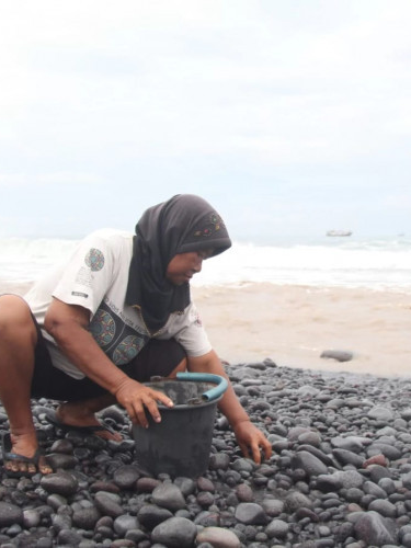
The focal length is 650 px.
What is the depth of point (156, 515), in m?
2.447
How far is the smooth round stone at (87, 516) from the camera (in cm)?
244.3
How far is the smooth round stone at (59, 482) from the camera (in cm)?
258.2
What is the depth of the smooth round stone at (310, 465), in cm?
302.1
